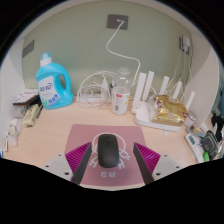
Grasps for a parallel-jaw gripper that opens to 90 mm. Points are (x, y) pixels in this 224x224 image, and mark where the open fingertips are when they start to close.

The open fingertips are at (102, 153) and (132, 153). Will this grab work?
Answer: No

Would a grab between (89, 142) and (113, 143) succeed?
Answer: No

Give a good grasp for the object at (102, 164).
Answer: [[94, 150], [121, 149]]

